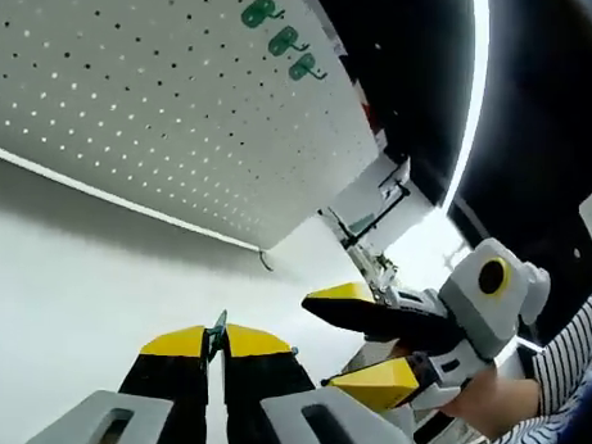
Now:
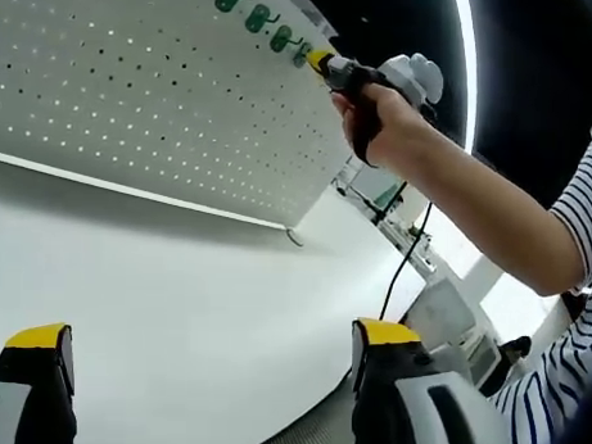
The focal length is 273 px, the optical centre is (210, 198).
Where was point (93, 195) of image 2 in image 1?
[67, 197]
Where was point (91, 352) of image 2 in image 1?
[52, 378]
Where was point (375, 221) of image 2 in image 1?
[346, 245]
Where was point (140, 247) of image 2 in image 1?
[109, 263]
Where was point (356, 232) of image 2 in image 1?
[326, 258]
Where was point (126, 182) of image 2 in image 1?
[103, 188]
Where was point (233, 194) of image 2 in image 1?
[212, 212]
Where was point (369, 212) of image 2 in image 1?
[341, 234]
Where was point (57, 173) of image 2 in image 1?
[33, 167]
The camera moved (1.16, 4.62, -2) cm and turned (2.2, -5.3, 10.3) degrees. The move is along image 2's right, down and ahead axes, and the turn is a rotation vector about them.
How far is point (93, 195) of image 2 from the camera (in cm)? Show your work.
In image 1: (67, 197)
Lens distortion: too large to triangulate
Depth ≈ 35.4 cm
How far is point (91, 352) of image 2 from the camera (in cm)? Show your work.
In image 1: (52, 378)
Lens distortion: too large to triangulate
Depth ≈ 18.2 cm
